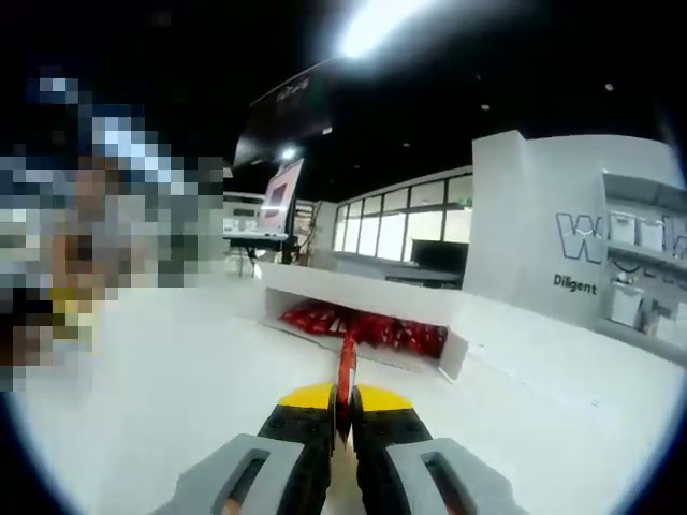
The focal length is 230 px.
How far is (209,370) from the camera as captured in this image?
16.1 centimetres

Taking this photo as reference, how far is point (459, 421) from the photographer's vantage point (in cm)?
12.8

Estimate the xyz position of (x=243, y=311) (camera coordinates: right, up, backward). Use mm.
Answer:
(-166, -59, -338)

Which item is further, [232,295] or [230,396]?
[232,295]

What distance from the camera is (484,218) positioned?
2.122 m

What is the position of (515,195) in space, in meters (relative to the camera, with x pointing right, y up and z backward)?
(1.771, 0.831, -1.757)

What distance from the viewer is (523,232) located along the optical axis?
1722 millimetres

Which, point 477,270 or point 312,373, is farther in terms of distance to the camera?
point 477,270

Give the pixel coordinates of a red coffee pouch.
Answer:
[347,370]

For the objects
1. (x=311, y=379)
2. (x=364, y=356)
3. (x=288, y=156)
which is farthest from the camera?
(x=288, y=156)

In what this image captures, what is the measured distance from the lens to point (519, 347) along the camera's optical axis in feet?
0.888

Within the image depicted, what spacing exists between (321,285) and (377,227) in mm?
4585

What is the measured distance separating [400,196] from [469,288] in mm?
2520

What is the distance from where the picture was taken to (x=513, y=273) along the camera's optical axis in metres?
1.826

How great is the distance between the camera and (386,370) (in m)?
0.210

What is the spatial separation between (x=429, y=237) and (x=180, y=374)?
3768 mm

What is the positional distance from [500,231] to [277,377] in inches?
98.87

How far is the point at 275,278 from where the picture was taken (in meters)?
0.288
